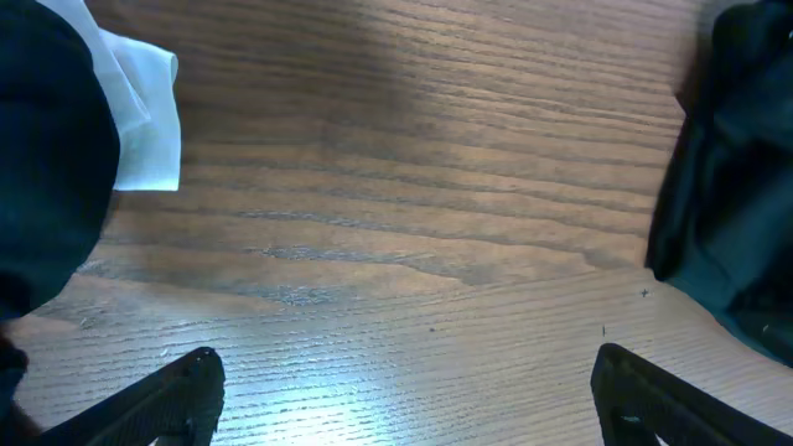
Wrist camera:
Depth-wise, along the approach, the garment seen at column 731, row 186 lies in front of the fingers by 15.8 cm.
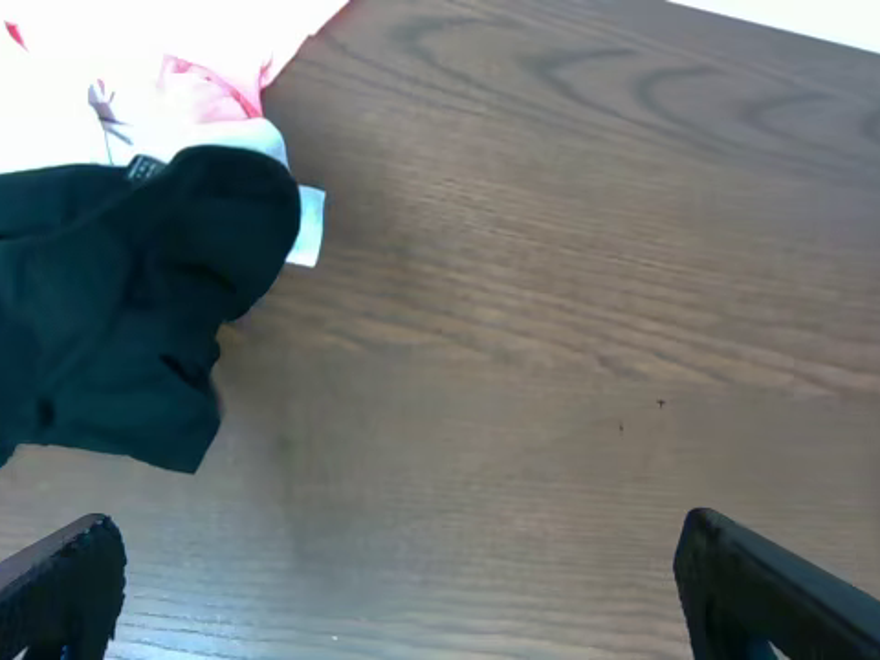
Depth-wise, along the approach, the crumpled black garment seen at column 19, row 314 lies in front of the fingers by 19.8 cm.
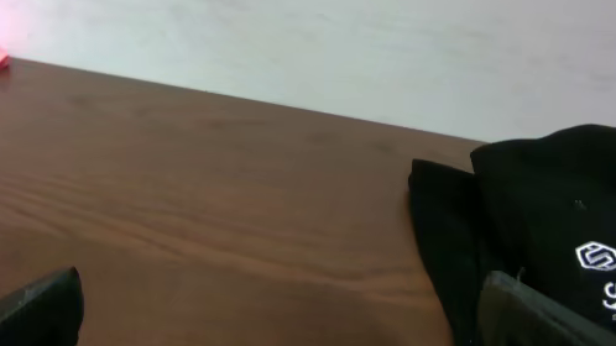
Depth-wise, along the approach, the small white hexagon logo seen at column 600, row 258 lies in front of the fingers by 12.0 cm.
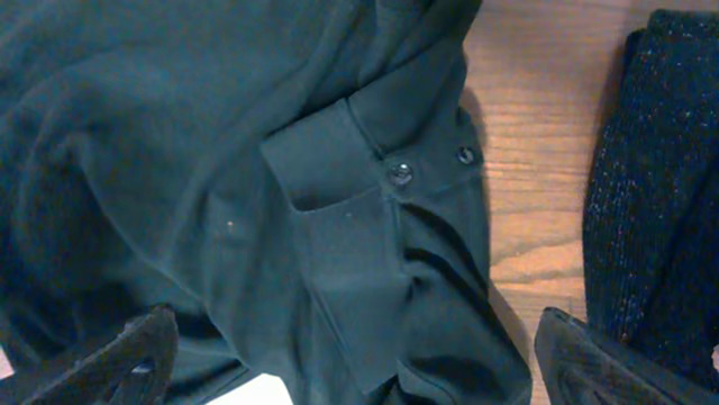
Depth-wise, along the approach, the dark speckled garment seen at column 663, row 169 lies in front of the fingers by 14.8 cm.
